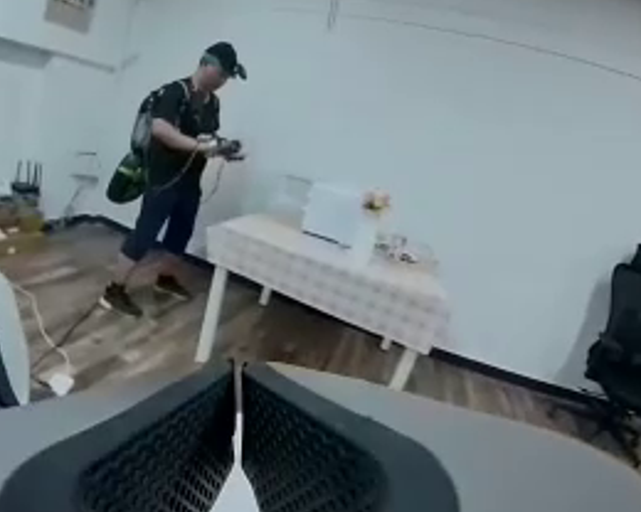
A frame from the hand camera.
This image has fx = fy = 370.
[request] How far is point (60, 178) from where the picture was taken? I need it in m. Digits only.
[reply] 2.48
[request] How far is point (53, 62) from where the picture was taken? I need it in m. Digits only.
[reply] 2.01
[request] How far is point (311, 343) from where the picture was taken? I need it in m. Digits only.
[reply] 2.33
